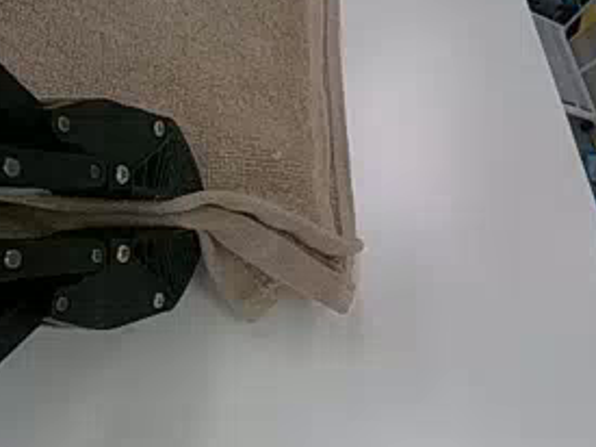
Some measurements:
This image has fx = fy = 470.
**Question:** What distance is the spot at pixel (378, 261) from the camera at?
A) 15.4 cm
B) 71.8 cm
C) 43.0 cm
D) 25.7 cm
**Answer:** D

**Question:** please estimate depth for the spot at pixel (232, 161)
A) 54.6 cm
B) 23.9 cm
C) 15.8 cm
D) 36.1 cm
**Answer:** B

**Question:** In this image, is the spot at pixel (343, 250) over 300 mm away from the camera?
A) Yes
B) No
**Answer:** B

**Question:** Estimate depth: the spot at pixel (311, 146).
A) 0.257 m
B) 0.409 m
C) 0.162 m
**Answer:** A

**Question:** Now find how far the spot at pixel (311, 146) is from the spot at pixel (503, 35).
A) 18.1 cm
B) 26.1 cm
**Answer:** B

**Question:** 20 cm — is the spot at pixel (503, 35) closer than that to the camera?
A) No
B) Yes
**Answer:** A

